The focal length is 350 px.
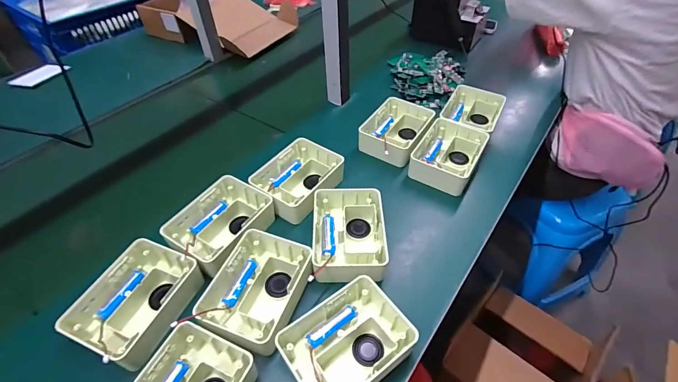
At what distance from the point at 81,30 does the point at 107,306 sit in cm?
110.7

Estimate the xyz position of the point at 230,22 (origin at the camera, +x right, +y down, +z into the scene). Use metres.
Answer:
(-0.348, -0.540, 1.132)

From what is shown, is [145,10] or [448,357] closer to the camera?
[448,357]

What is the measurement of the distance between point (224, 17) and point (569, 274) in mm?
1563

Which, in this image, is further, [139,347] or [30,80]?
[30,80]

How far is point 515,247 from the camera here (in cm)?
117.9

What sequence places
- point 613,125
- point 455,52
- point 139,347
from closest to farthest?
1. point 139,347
2. point 613,125
3. point 455,52

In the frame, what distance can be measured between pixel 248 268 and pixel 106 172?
400mm

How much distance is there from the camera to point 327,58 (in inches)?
29.39

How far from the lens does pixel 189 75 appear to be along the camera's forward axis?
987mm

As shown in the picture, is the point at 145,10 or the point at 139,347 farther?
the point at 145,10

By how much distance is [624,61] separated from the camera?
2.254ft

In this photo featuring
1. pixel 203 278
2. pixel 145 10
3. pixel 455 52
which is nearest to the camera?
pixel 203 278

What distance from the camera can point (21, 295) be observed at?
1.879 feet

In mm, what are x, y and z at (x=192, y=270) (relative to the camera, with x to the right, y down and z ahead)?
(-198, 108, 477)

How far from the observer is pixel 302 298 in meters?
0.495

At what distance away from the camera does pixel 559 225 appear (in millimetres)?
948

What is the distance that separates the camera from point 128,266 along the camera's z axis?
49.2 centimetres

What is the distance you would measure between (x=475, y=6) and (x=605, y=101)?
42.7 cm

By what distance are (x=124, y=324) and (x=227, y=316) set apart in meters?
0.131

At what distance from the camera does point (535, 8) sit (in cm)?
70.9

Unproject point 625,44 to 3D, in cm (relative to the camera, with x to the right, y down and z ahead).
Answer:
(54.0, -27.5, 66.7)

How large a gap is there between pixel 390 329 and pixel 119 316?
1.143ft
